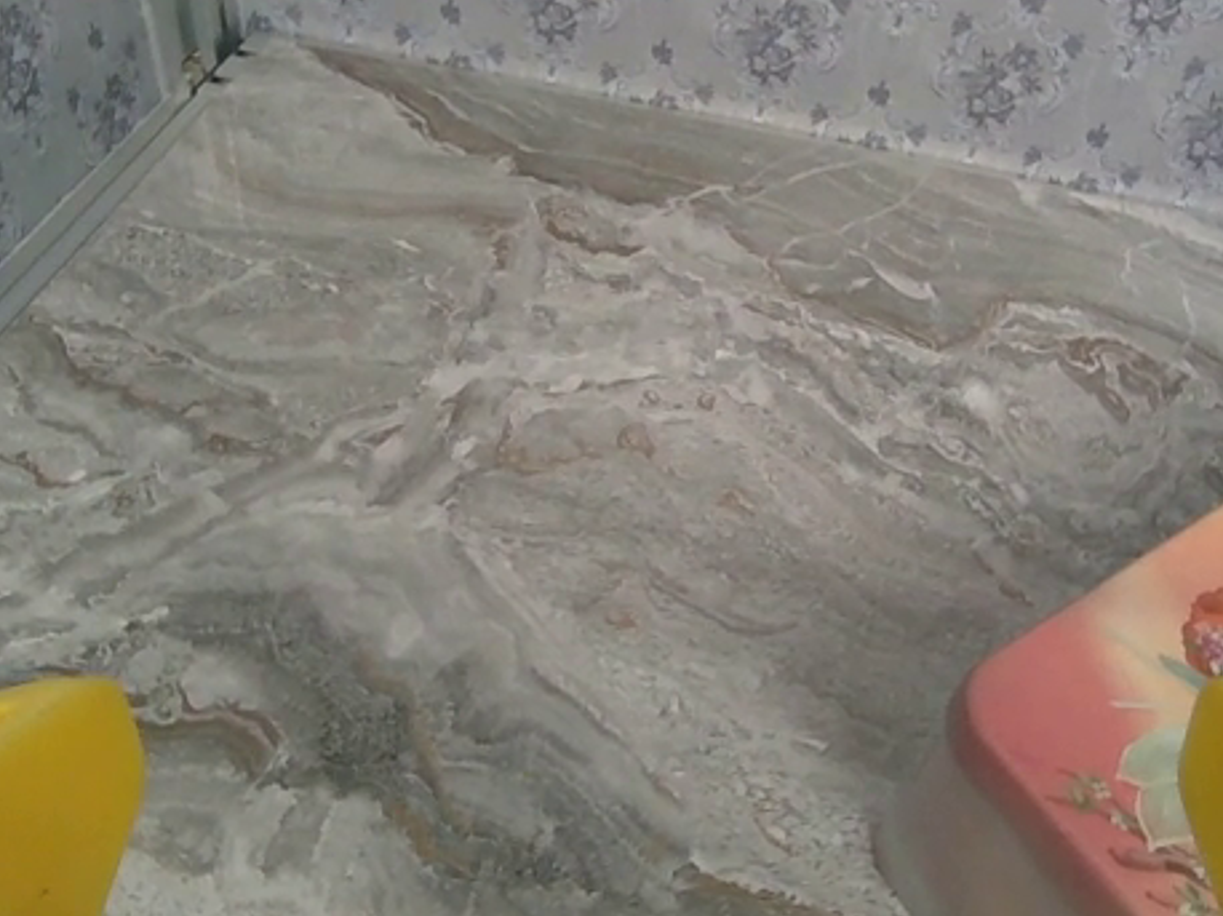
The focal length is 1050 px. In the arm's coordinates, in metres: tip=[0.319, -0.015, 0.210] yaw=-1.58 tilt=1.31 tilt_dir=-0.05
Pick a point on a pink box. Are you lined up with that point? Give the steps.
Pink box: pixel (1037, 850)
Spot straight below the gripper: below the image
Gap right in the image ≈ 0.103 m
Gap up in the image ≈ 0.047 m
Image right, in the arm's axes = (cos(yaw), sin(yaw)) = (cos(-1.58), sin(-1.58)) = (-0.009, -1.000)
Image up, in the arm's axes = (-sin(yaw), cos(yaw)) = (1.000, -0.009)
Move = gap right * image right + gap up * image up = 0.103 * (-0.009, -1.000) + 0.047 * (1.000, -0.009) = (0.046, -0.103) m
Target = tip + move = (0.319, -0.015) + (0.046, -0.103) = (0.365, -0.118) m
Length of the move = sqrt(0.046^2 + (-0.103)^2) = 0.113 m
Lined up (within 0.02 m)? 0.113 >= 0.02, so no
